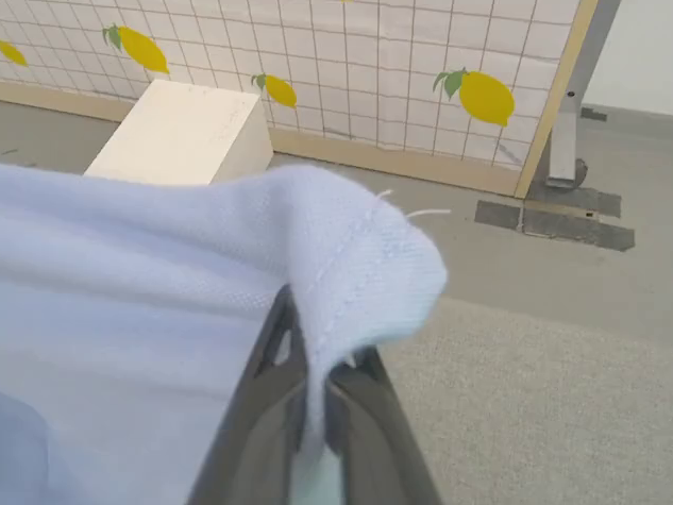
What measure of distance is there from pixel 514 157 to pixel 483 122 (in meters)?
0.085

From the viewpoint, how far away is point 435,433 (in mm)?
364

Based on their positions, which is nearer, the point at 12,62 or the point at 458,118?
the point at 458,118

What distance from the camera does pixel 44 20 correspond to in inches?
36.03

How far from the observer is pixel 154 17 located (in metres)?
0.840

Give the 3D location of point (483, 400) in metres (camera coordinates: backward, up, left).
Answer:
(-0.380, -0.104, -0.103)

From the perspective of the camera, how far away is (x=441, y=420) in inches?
14.57

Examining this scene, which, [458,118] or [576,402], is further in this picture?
[458,118]

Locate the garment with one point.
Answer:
(41, 293)

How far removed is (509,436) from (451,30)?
55.9 cm

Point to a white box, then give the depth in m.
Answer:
[185,135], 0.869 m

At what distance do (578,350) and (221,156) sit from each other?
0.607m

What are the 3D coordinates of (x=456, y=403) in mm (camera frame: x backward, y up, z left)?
(-378, -106, -84)

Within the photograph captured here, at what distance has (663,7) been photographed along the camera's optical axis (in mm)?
798

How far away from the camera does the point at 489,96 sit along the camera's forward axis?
79.2 centimetres

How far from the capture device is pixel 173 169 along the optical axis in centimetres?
82.0

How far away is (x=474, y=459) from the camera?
354mm

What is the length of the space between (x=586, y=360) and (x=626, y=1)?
658 mm

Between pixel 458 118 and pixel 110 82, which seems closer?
pixel 458 118
